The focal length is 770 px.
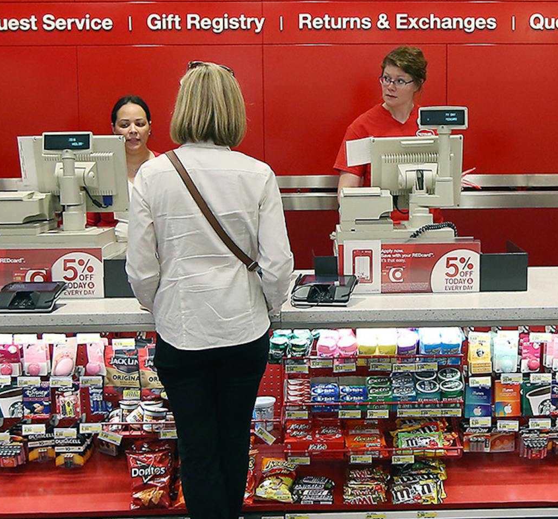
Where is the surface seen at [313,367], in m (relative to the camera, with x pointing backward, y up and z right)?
(-2.88, -0.41, 0.13)

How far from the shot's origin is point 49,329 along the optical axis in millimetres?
2643

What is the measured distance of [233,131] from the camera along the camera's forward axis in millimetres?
2369

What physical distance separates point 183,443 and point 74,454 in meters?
0.68

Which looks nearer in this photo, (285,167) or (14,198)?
(14,198)

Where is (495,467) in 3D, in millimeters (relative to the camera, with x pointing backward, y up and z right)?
(-3028, -814, 846)

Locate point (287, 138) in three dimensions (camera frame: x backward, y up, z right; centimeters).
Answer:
(-489, 78, 5)

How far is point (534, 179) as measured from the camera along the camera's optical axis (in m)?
4.96

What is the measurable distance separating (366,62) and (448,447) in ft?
9.01

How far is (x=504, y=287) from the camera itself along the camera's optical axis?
9.47ft

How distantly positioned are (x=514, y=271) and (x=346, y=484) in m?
1.02

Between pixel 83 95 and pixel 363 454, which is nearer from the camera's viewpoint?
pixel 363 454

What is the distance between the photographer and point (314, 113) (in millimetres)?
4869

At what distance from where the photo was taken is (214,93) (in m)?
2.32

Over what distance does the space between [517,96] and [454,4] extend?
0.71 metres

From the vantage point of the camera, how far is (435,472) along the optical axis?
9.58 ft

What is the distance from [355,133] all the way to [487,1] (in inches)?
62.2

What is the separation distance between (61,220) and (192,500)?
1.29 metres

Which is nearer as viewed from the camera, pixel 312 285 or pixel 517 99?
pixel 312 285

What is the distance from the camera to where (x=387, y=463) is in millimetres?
3008

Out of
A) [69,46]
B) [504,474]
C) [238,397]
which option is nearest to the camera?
[238,397]

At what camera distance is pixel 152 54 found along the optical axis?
476 centimetres

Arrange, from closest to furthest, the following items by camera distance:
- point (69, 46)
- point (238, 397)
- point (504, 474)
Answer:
point (238, 397)
point (504, 474)
point (69, 46)
